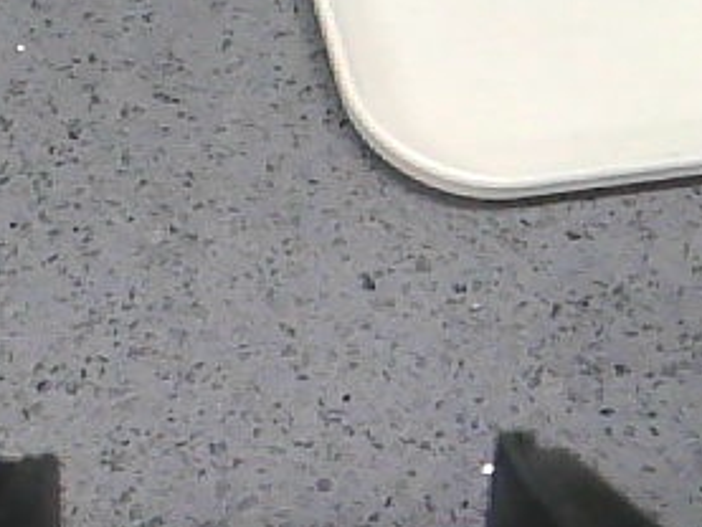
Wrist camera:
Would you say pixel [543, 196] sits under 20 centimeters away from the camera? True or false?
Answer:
False
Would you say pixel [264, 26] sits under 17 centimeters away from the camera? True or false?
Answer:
False
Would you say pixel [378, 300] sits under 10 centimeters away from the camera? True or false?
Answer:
False
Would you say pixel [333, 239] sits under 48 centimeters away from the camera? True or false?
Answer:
True
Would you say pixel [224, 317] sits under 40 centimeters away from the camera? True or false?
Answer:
True
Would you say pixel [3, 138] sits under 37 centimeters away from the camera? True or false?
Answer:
True
